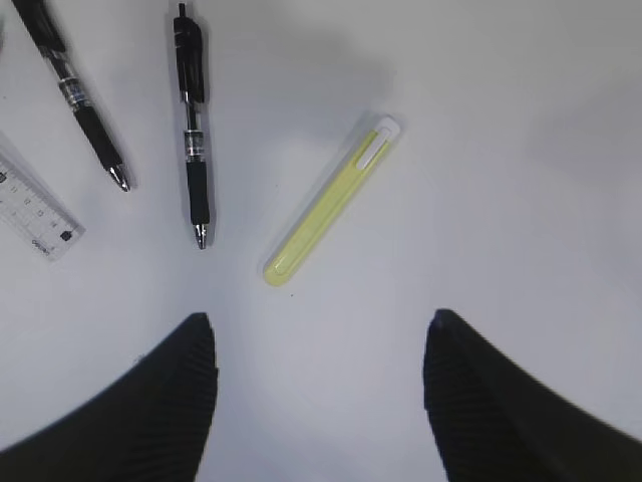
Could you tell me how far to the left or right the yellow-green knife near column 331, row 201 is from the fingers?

right by 0.012 m

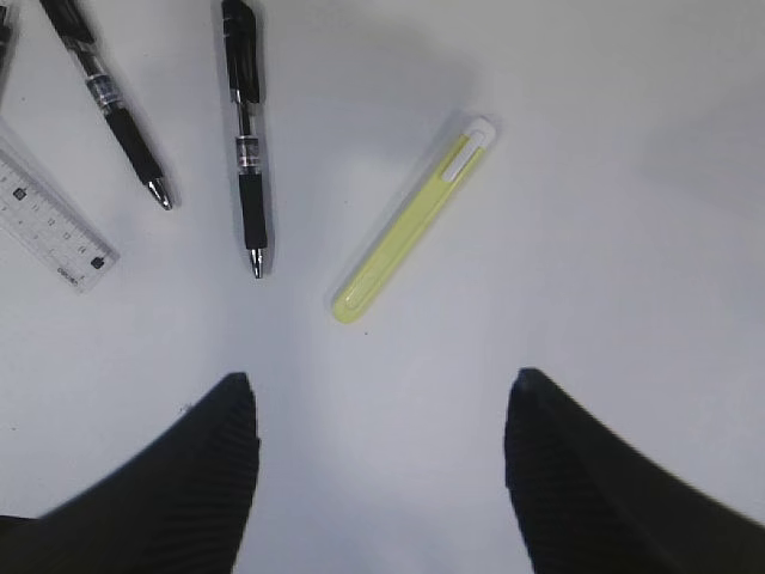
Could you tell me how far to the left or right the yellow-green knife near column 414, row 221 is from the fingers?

right by 0.021 m

